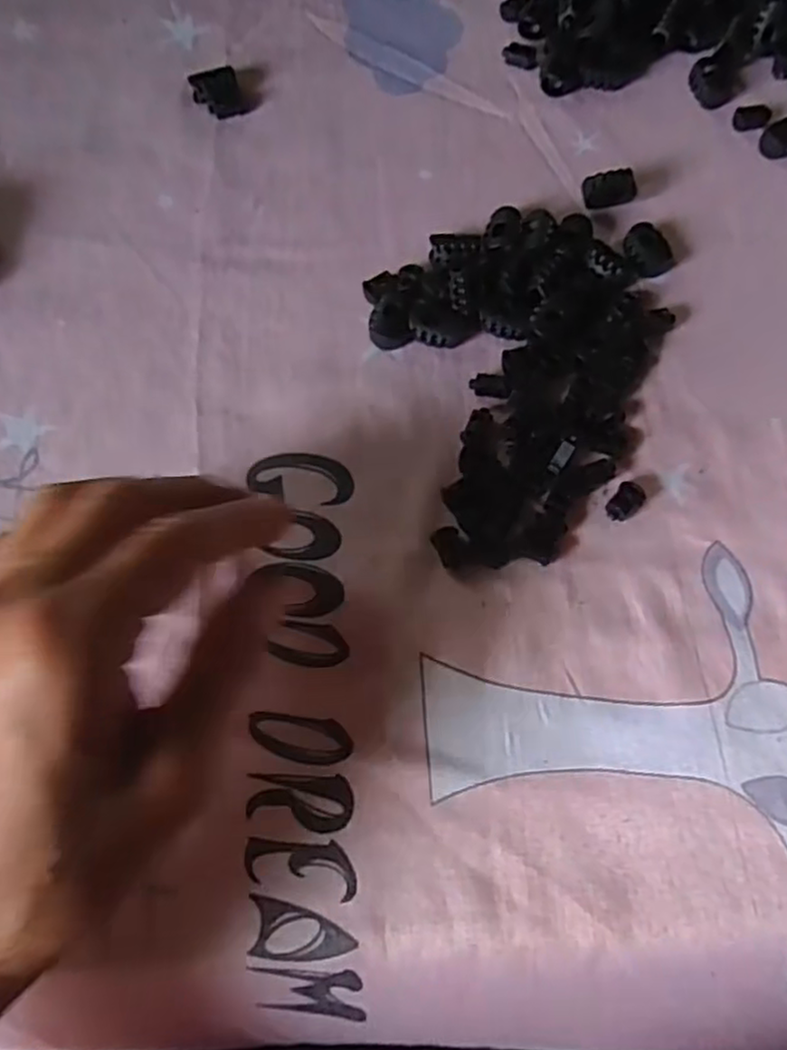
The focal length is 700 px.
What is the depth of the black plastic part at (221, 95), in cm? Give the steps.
Opposite edges: (211, 69), (225, 119)
Physical size: about 2.4 cm
Apparent size = sqrt((225 - 211)^2 + (119 - 69)^2) = 52 px
Depth = focal length * physical size / apparent size = 700 * 2.4 / 52 = 32.3 cm
